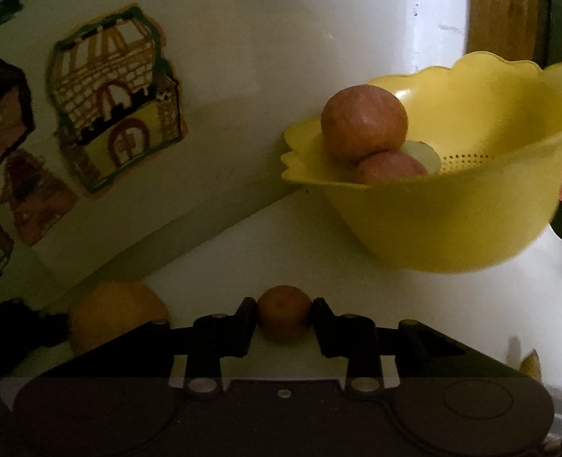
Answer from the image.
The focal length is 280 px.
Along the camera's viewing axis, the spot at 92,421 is 3.5 cm out.
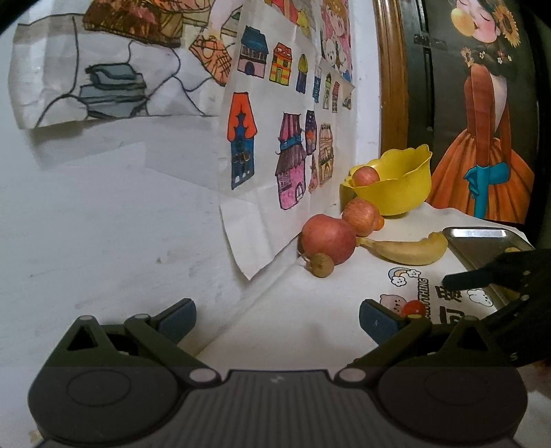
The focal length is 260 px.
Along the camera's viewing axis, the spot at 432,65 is 63.6 cm out.
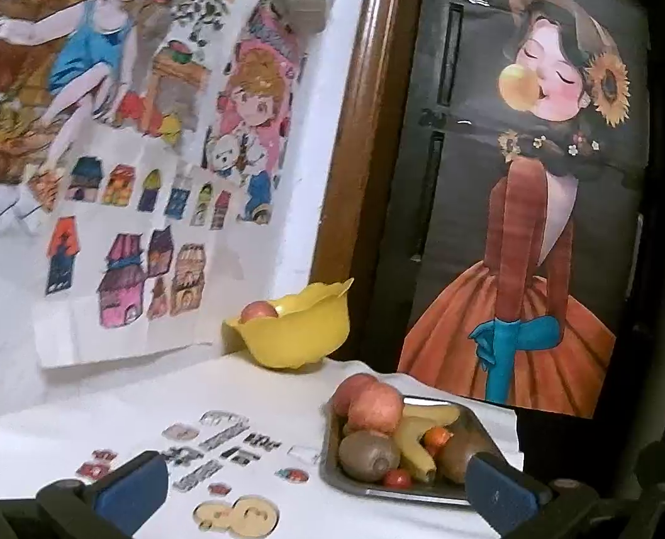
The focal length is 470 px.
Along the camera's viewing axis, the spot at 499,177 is 111.0 cm out.
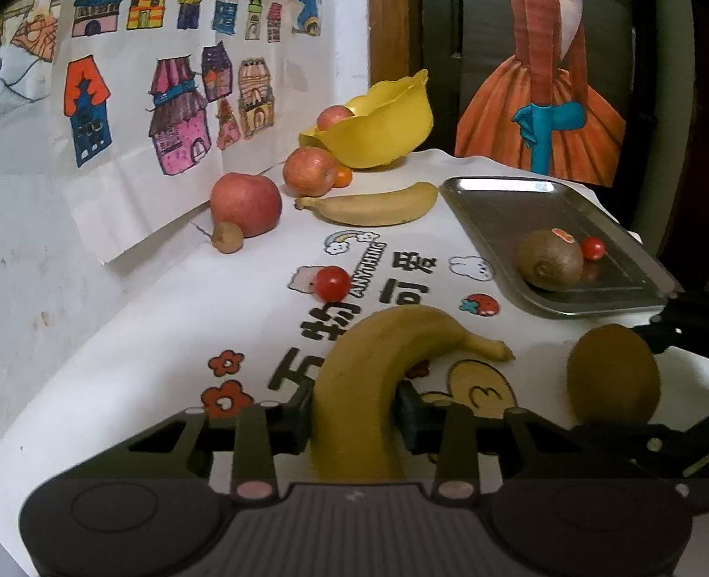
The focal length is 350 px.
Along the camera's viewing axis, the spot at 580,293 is 24.3 cm out.
